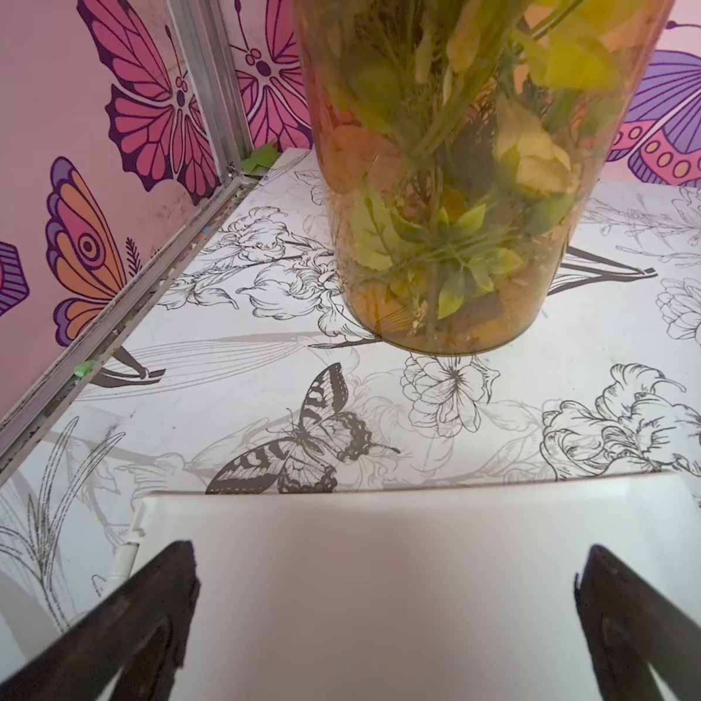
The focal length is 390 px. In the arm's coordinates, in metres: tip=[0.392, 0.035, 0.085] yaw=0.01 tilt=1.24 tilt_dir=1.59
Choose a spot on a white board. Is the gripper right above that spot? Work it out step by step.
White board: at (370, 594)
Going straight down, the gripper lands at: (389, 633)
Gap right in the image ≈ -0.008 m
Gap up in the image ≈ 0.012 m
Image right, in the arm's axes = (cos(yaw), sin(yaw)) = (cos(0.01), sin(0.01)) = (1.000, 0.010)
Image up, in the arm's axes = (-sin(yaw), cos(yaw)) = (-0.010, 1.000)
Move = gap right · image right + gap up · image up = -0.008 · (1.000, 0.010) + 0.012 · (-0.010, 1.000) = (-0.008, 0.012) m
Goal = tip + move = (0.392, 0.035) + (-0.008, 0.012) = (0.384, 0.047) m
Length of the move = √((-0.008)² + 0.012²) = 0.014 m
Lined up (within 0.02 m)? 0.014 < 0.02, so yes
